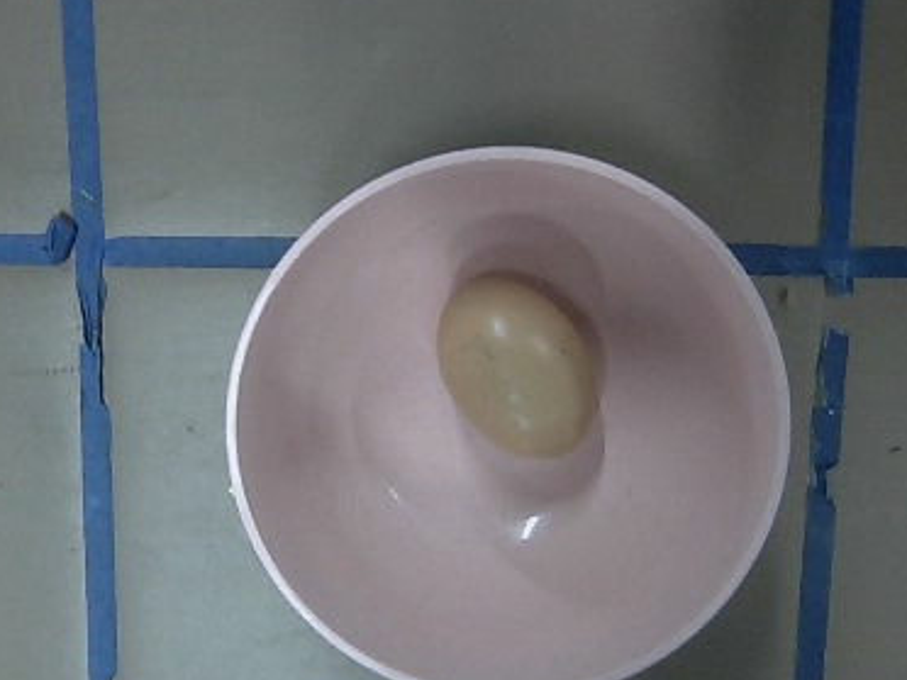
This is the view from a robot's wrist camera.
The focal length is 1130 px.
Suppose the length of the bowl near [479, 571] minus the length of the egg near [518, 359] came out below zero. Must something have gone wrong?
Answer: yes
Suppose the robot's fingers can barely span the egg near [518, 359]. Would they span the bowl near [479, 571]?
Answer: no
